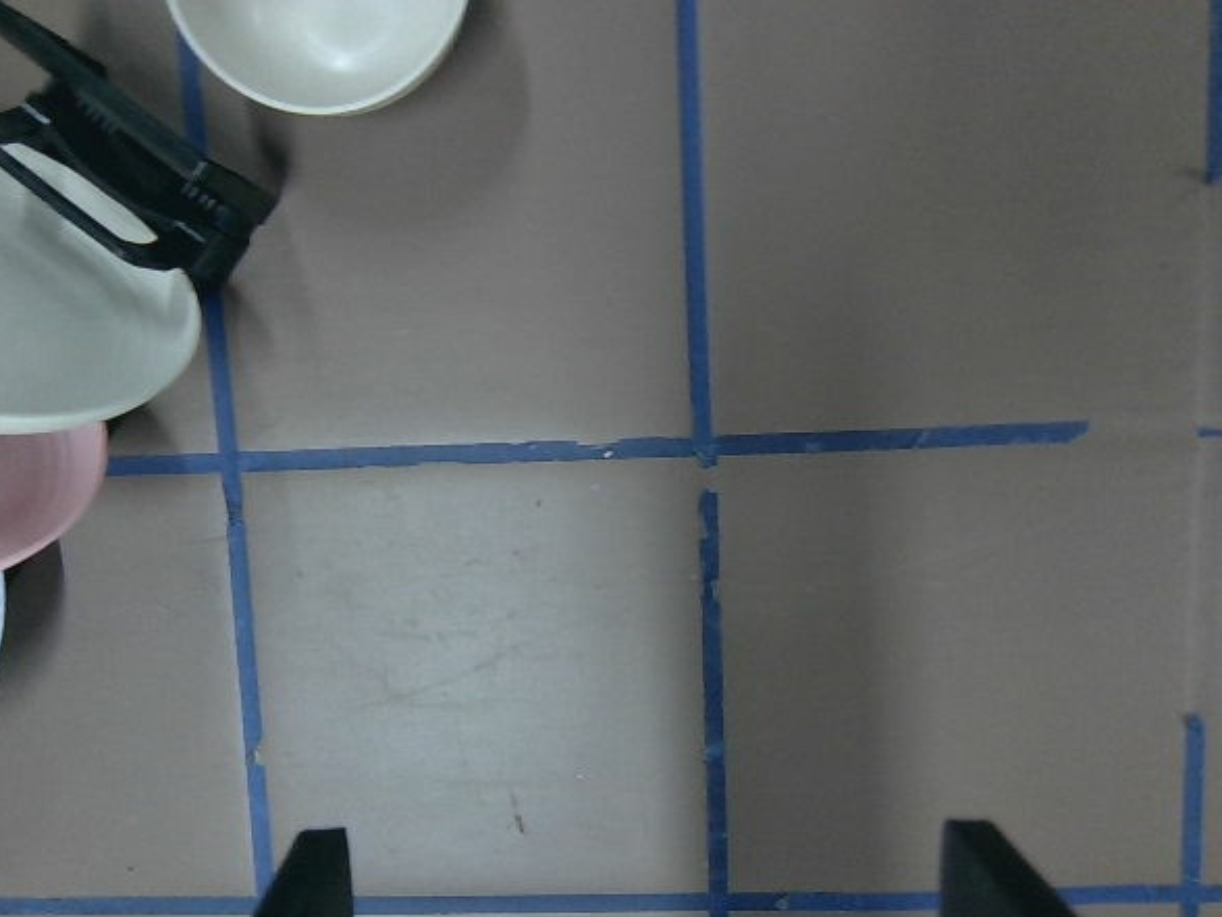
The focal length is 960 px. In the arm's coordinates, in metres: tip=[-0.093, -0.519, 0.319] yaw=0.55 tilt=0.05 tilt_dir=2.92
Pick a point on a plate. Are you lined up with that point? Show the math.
Plate: pixel (28, 331)
Where the gripper would land: (617, 567)
Error right in the picture ≈ -0.244 m
Error up in the picture ≈ 0.115 m
Picture right, in the arm's axes = (cos(yaw), sin(yaw)) = (cos(0.55), sin(0.55)) = (0.853, 0.523)
Picture up, in the arm's axes = (-sin(yaw), cos(yaw)) = (-0.523, 0.853)
Move = error right × picture right + error up × picture up = -0.244 × (0.853, 0.523) + 0.115 × (-0.523, 0.853) = (-0.268, -0.030) m
Goal = tip + move = (-0.093, -0.519) + (-0.268, -0.030) = (-0.361, -0.549) m
Distance to move = √((-0.268)² + (-0.030)²) = 0.270 m
Lined up (within 0.02 m)? 0.270 ≥ 0.02, so no
